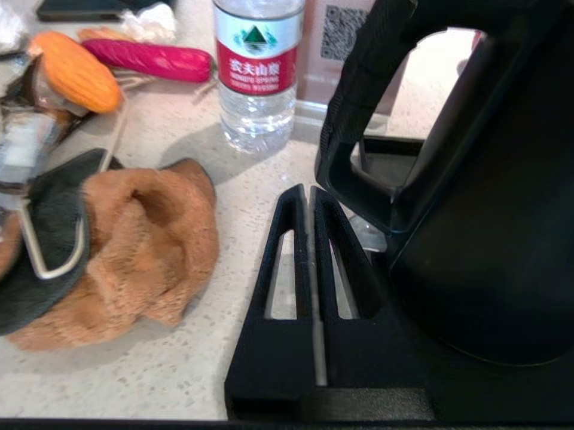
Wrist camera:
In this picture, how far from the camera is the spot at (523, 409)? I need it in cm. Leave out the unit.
21.5
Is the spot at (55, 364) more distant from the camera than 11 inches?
no
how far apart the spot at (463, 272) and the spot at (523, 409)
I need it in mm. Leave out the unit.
91
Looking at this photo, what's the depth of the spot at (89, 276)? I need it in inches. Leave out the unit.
7.8
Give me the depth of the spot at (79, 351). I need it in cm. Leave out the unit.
20.8
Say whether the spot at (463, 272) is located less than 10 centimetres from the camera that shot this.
no
